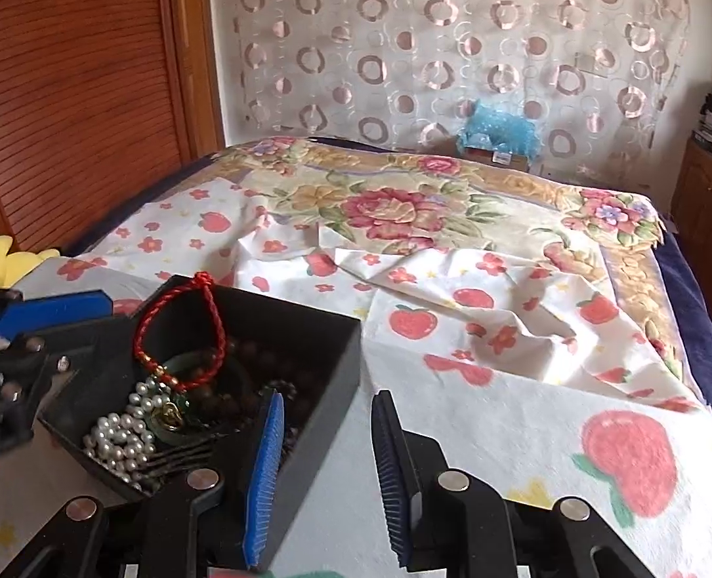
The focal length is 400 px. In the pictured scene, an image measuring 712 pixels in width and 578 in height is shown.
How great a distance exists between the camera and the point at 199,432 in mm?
202

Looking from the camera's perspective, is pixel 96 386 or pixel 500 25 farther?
pixel 500 25

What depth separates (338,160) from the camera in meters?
1.265

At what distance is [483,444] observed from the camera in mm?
208

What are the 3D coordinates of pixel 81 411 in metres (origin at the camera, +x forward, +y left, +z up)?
(0.175, 0.148, -0.066)

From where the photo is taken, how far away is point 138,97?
3.129ft

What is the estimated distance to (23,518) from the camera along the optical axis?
0.481 ft

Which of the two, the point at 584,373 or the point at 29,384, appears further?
the point at 584,373

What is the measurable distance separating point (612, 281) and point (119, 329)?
948mm

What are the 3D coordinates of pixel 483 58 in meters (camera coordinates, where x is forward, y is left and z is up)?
(1.585, -0.605, 1.063)

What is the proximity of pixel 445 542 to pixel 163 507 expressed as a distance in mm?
56

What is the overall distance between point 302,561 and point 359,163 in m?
1.223

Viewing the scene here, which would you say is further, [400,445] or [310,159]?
[310,159]

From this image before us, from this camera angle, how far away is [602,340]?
541mm

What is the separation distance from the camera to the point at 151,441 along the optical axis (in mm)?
197

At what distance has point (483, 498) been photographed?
2.85 inches

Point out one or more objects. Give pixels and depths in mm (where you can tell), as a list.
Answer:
- black open box (330,380): 173 mm
- red cord bracelet (215,321)
- white pearl string (120,439)
- white strawberry-print cloth (494,452): 203 mm

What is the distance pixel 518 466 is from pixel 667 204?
211.4 cm
